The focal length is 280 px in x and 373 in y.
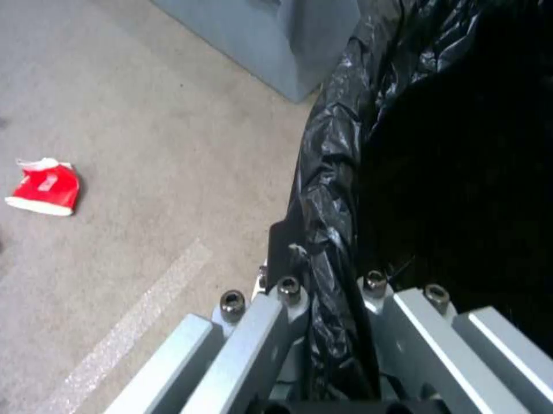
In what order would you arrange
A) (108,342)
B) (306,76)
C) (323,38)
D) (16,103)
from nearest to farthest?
1. (108,342)
2. (323,38)
3. (306,76)
4. (16,103)

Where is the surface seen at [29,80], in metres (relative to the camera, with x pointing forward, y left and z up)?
(0.804, 0.704, 0.282)

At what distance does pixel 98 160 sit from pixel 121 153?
5.1cm

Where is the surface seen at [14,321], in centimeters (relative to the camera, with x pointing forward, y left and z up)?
(47.8, 44.3, -14.1)

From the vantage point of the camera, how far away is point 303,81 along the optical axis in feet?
2.055

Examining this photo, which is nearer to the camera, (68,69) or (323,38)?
(323,38)

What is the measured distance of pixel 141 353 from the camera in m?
0.439

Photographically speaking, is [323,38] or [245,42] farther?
[245,42]

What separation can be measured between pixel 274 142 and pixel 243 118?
0.320ft

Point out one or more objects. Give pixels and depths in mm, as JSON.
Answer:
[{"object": "flattened red-and-white carton", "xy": [43, 187], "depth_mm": 580}]

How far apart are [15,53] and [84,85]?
12.48 inches

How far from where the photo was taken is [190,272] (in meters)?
0.500

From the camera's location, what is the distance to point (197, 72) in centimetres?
76.8

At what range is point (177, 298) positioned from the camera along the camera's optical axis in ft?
1.570

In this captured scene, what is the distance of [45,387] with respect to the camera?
1.399 ft

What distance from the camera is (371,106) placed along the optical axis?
12.8 cm

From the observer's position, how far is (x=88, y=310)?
0.479m

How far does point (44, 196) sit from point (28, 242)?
0.073 m
